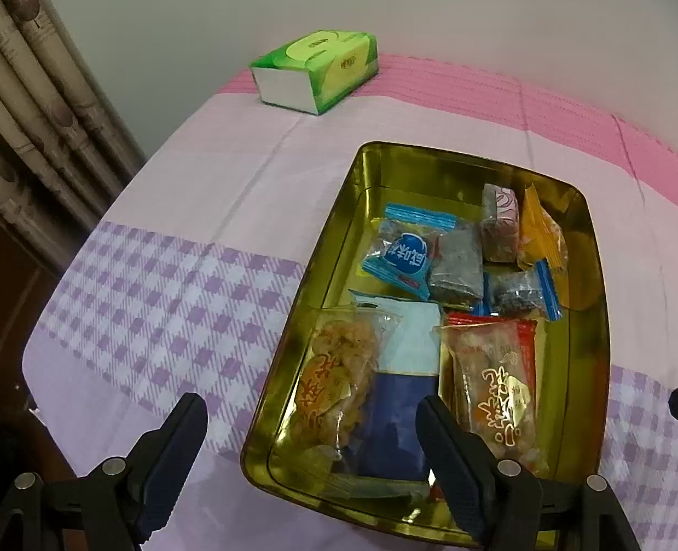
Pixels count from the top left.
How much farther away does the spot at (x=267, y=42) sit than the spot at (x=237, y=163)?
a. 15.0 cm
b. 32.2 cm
a
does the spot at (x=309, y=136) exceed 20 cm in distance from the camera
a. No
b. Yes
b
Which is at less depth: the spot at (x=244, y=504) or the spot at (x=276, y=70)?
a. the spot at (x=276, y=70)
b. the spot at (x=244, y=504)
b
